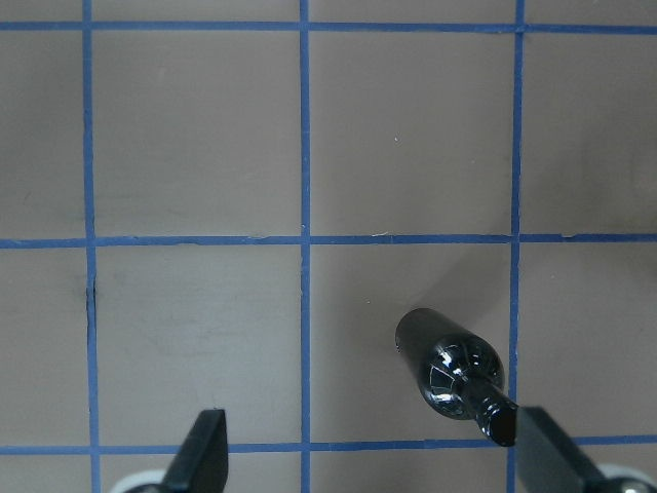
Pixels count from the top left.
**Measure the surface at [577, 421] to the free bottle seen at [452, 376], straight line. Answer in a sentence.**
The real-world distance between the surface at [577, 421] and the free bottle seen at [452, 376] is approximately 11.2 in.

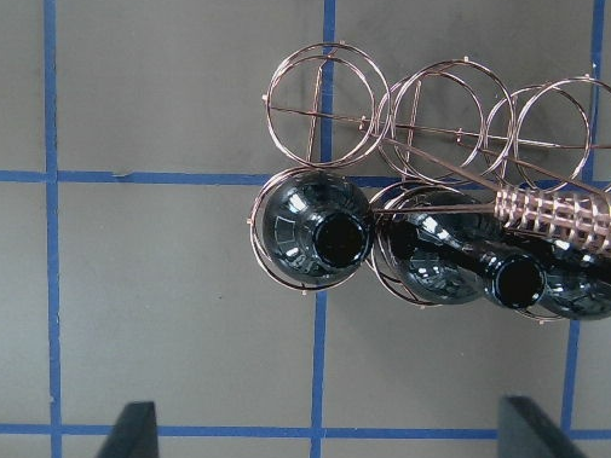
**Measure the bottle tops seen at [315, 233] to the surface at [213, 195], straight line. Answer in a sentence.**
The real-world distance between the bottle tops seen at [315, 233] and the surface at [213, 195] is approximately 10.3 in.

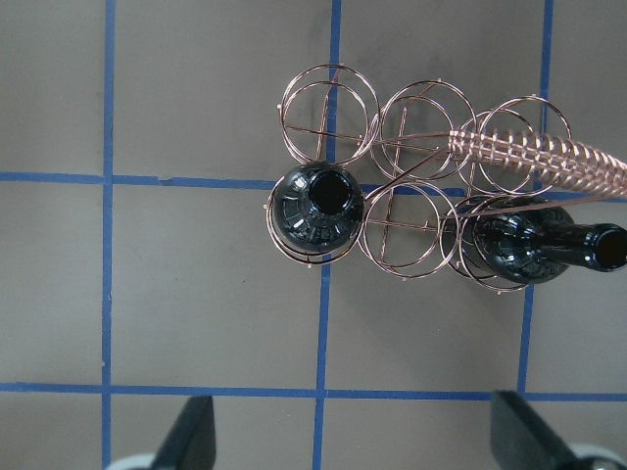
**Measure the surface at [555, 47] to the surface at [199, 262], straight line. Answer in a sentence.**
The real-world distance between the surface at [555, 47] and the surface at [199, 262] is approximately 18.3 in.

